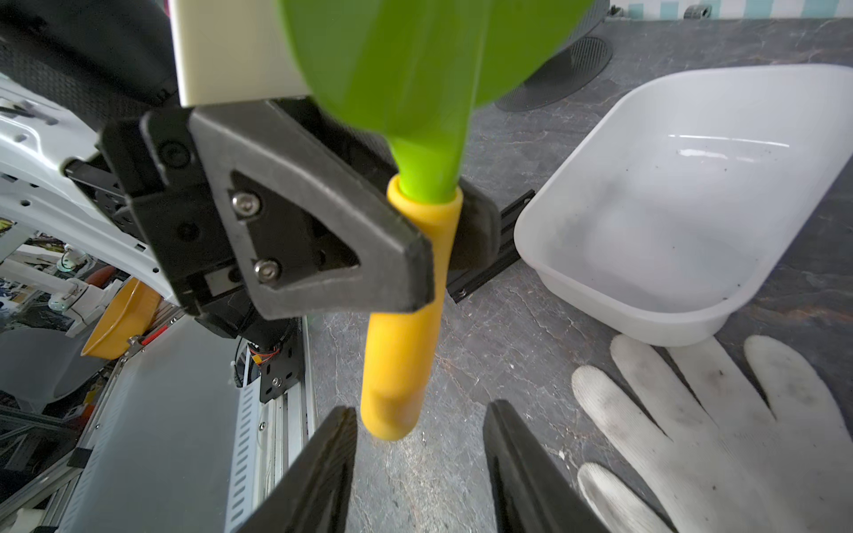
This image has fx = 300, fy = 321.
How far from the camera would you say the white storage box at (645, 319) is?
approximately 20 cm
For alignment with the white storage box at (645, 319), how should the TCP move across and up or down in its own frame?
15 cm to the right, 3 cm down
